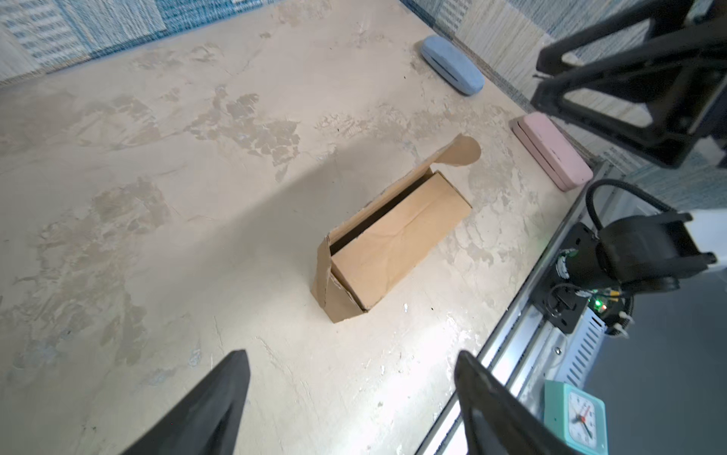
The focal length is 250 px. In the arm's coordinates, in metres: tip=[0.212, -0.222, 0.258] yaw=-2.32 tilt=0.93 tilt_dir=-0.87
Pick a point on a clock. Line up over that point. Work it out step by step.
Clock: pixel (574, 418)
Spot straight below the gripper: (312, 357)
Offset right in the image: about 0.322 m
Offset up in the image: about -0.065 m
Image right, in the arm's axes = (cos(yaw), sin(yaw)) = (cos(-2.32), sin(-2.32)) = (-0.681, -0.732)
Image up, in the arm's axes = (-sin(yaw), cos(yaw)) = (0.732, -0.681)
Move = offset right * image right + offset up * image up = 0.322 * (-0.681, -0.732) + (-0.065) * (0.732, -0.681) = (-0.267, -0.191) m
New position = tip + move = (0.212, -0.222) + (-0.267, -0.191) = (-0.055, -0.413) m
Distance to move = sqrt((-0.267)^2 + (-0.191)^2) = 0.328 m
Lined up before moving (within 0.02 m)? 0.328 >= 0.02, so no
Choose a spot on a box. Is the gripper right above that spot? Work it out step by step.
Box: pixel (369, 251)
Spot straight below the gripper: (312, 357)
Offset right in the image: about 0.035 m
Offset up in the image: about 0.075 m
Image right, in the arm's axes = (cos(yaw), sin(yaw)) = (cos(-2.32), sin(-2.32)) = (-0.681, -0.732)
Image up, in the arm's axes = (-sin(yaw), cos(yaw)) = (0.732, -0.681)
Move = offset right * image right + offset up * image up = 0.035 * (-0.681, -0.732) + 0.075 * (0.732, -0.681) = (0.031, -0.077) m
New position = tip + move = (0.212, -0.222) + (0.031, -0.077) = (0.243, -0.299) m
Distance to move = sqrt(0.031^2 + (-0.077)^2) = 0.083 m
Lined up (within 0.02 m)? 0.083 >= 0.02, so no
